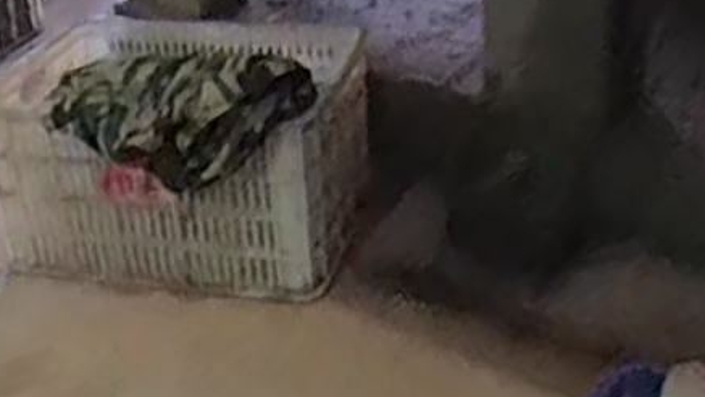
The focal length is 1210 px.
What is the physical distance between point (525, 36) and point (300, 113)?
1.094ft

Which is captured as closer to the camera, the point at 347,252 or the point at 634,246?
the point at 634,246

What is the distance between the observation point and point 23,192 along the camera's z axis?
1.630 m

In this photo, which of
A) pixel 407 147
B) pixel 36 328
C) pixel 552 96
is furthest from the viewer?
pixel 407 147

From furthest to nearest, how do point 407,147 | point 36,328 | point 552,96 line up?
1. point 407,147
2. point 552,96
3. point 36,328

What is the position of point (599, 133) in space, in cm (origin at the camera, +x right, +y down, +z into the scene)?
(30.7, -8.2, 152.4)

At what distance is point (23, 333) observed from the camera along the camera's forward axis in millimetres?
1413

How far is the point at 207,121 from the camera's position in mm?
1402

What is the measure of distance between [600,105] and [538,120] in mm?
126

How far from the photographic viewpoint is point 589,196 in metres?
1.595

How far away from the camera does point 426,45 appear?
1.877m

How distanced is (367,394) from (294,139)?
338 mm

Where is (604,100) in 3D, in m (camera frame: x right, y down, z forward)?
(0.305, -0.119, 1.484)

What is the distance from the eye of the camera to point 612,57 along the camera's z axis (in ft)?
4.790

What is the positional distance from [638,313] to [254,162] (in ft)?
1.573

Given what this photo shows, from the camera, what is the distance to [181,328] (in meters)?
1.387

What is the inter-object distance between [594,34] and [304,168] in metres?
0.387

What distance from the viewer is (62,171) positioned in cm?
158.3

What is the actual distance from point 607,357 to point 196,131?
1.789 feet

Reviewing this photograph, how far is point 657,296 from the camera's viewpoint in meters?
1.379

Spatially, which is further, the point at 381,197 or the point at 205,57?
the point at 381,197

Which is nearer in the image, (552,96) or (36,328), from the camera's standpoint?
(36,328)

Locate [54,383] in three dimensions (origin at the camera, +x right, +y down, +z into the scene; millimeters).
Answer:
(-348, 215, 1405)
